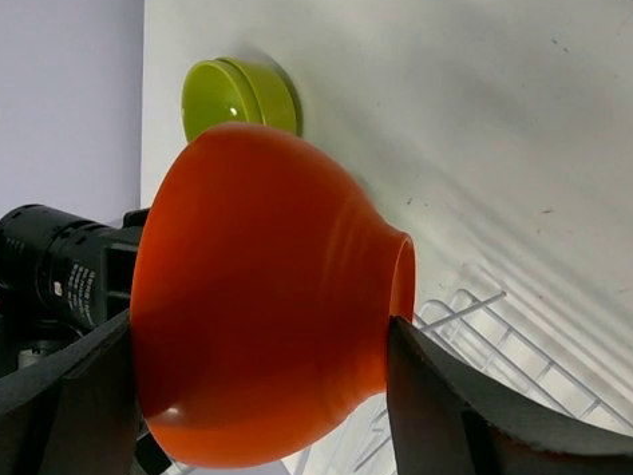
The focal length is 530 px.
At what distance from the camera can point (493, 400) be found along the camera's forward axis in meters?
0.09

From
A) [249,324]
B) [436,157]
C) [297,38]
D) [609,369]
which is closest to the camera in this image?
[249,324]

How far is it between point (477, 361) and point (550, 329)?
0.236 ft

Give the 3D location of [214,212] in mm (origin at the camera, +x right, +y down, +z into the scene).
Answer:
(-25, -6, 129)

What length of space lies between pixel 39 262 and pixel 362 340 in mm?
204

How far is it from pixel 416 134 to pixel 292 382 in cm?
27.7

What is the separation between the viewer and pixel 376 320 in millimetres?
137

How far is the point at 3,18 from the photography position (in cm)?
60.6

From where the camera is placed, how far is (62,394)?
0.09 metres

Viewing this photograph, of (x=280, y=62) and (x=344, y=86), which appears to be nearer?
(x=344, y=86)

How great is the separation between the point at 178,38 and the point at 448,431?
0.61 m

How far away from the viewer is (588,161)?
287 mm

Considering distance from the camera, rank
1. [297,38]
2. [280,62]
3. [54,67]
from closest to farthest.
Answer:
[297,38] → [280,62] → [54,67]

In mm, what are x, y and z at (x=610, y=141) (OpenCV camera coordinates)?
(150, -49, 275)

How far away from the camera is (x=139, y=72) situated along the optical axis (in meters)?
0.77

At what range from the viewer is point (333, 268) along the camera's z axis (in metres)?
0.13

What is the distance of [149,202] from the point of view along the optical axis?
2.845 feet

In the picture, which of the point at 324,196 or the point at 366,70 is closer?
the point at 324,196

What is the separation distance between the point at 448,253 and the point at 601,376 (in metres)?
0.12

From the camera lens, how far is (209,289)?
124mm

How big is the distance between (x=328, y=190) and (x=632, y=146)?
0.658 feet

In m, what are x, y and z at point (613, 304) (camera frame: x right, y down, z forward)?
(0.166, 0.038, 0.297)

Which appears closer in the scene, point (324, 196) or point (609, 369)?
point (324, 196)
